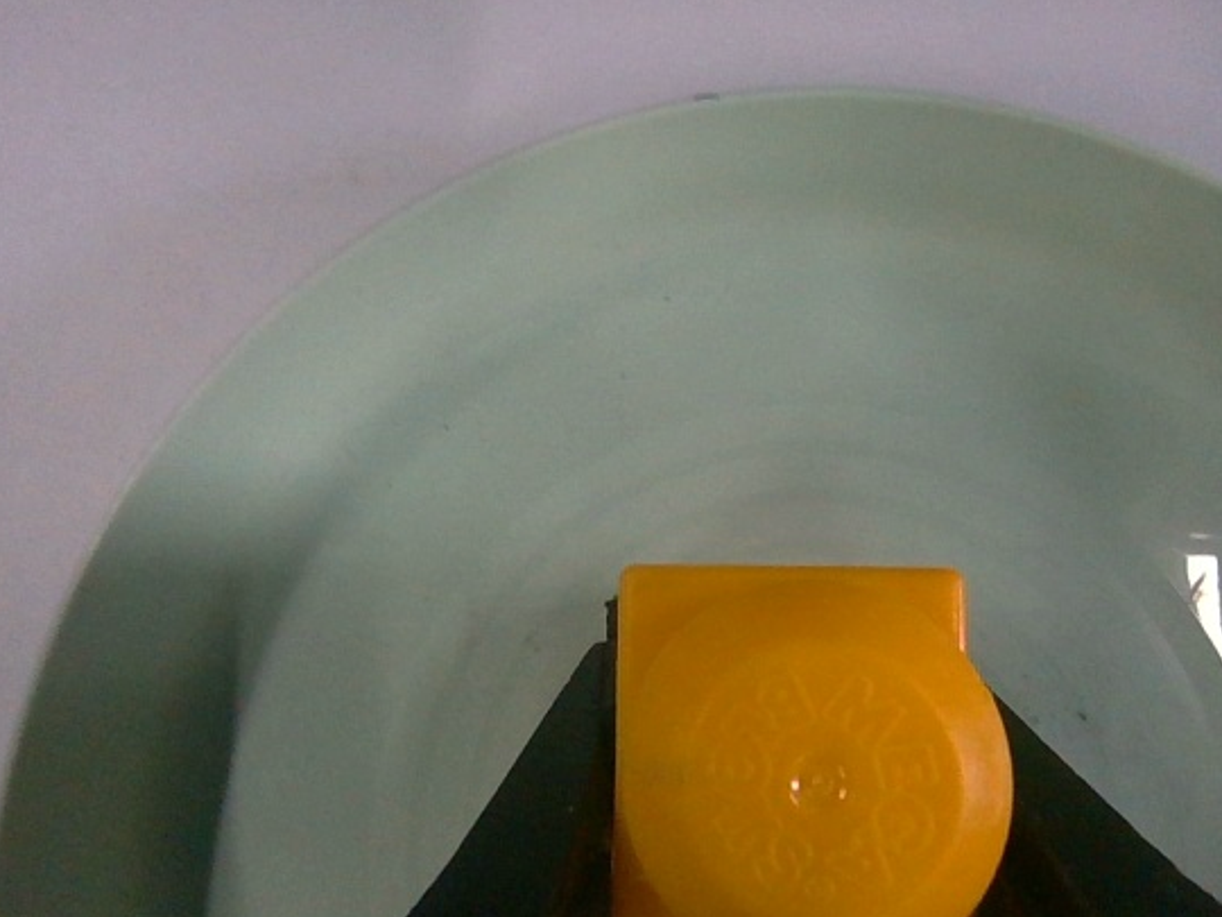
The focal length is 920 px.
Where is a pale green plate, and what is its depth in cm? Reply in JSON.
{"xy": [854, 327], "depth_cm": 12.3}
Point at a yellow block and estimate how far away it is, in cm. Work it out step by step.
Pixel: (813, 773)
Edge pixels: (616, 782), (1010, 787)
Apparent size = √((1010 - 616)² + (787 - 782)²) = 394 px
Physical size ≈ 2.9 cm
Depth = focal length × physical size / apparent size = 920 × 2.9 / 394 = 6.8 cm
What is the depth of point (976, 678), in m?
0.070
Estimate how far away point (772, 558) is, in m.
0.119
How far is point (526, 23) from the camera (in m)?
0.137
